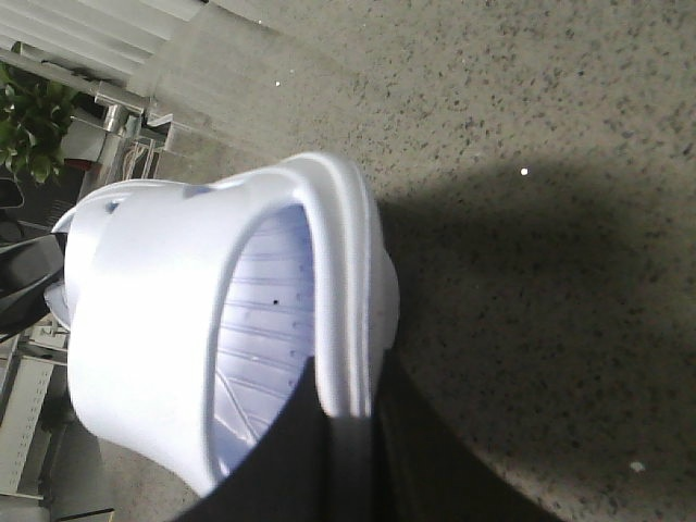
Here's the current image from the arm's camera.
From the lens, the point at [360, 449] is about 8.8 centimetres away.
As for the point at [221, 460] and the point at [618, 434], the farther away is the point at [618, 434].
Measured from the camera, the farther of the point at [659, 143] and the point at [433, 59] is the point at [433, 59].
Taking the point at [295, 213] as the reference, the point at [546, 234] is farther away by 3.5 centimetres.
